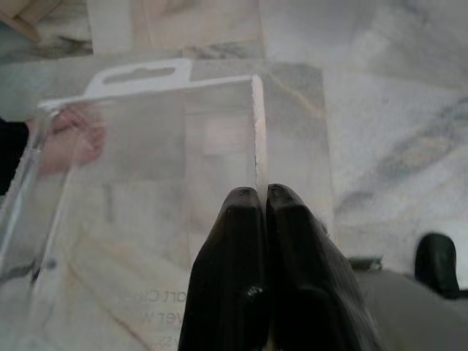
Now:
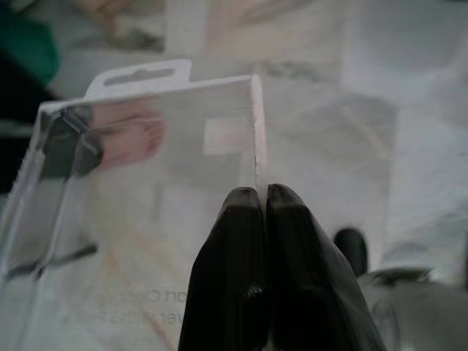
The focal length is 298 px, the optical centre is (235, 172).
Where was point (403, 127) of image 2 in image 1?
[330, 87]
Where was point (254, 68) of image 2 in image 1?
[183, 55]
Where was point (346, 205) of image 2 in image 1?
[290, 170]
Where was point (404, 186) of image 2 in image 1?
[340, 142]
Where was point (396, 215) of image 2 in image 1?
[338, 170]
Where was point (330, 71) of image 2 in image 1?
[254, 46]
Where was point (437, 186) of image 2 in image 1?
[370, 136]
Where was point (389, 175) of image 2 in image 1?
[325, 134]
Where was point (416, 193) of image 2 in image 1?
[352, 146]
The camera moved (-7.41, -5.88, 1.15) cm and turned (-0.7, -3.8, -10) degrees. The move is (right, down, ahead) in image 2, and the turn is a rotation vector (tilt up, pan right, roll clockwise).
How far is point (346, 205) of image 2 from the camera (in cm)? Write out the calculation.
In image 1: (290, 170)
Lens distortion: small
Without the rotation = (290, 170) rotated by (0.7, 3.8, 10) degrees = (310, 178)
Disparity in x = 310 - 346 = -36 px
Pixels from centre = 310 - 235 = 75 px
Depth = (focal length * move right - pixels from centre * move ahead) / disparity = (298 * (-7.41) - 75 * 1.15) / (-36) = (-2208.18 - 86.25) / (-36) = -2294.43 / (-36) = 63.7 cm
